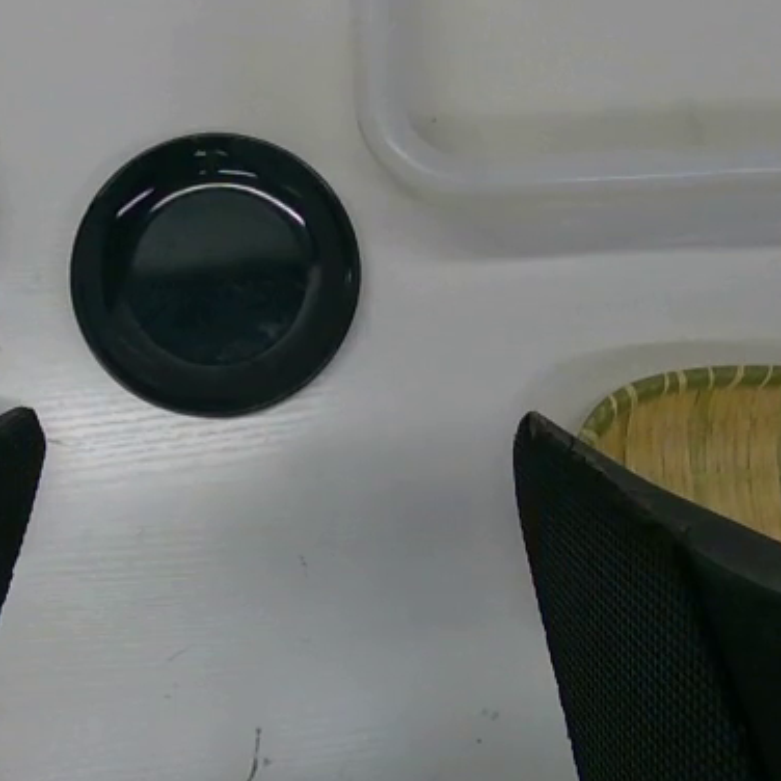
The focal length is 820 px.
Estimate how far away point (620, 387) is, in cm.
43.5
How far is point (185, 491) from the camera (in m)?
0.424
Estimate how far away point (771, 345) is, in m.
0.439
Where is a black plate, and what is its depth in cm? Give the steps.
Position in the image: (214, 266)
Endpoints: (114, 376), (315, 175)
Size in pixels = √((315 - 114)² + (376 - 175)²) = 284 px
Physical size ≈ 14.8 cm
Distance from the camera = focal length · physical size / size in pixels = 820 · 14.8 / 284 = 42.7 cm
